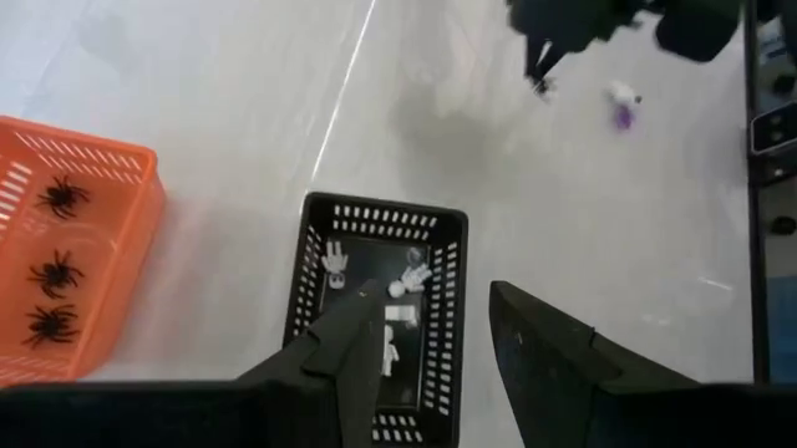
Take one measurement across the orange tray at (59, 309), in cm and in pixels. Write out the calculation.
Actual size ≈ 14.4 cm
Opposite edges: (82, 135), (82, 375)
Size in the image = 375 - 135 = 240 px
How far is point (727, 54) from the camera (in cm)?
43.2
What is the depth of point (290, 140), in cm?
33.0
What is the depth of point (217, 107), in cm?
32.6
